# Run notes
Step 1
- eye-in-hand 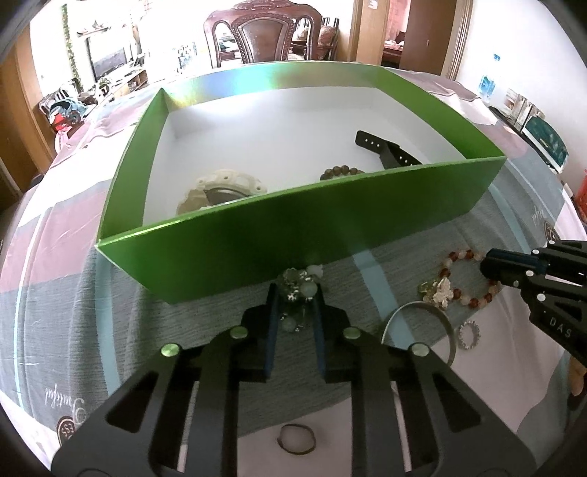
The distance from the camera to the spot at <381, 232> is thirteen centimetres.
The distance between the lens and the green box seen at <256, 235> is nine centimetres.
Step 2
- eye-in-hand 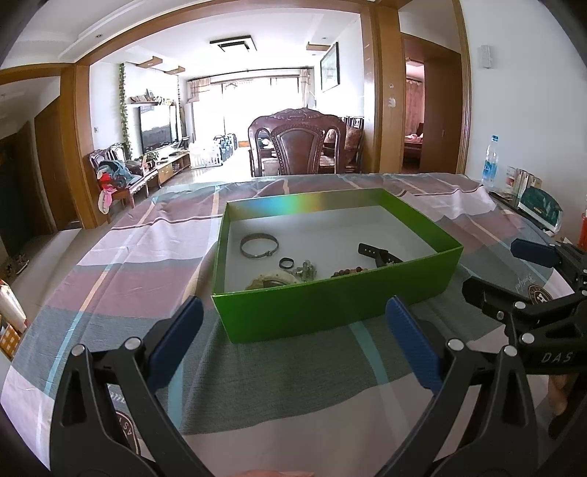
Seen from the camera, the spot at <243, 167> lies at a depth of four hundred three centimetres.
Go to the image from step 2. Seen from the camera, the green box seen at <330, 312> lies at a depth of twenty centimetres.
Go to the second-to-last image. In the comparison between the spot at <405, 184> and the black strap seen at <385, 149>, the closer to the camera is the spot at <405, 184>.
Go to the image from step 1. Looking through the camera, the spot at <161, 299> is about eleven centimetres away.
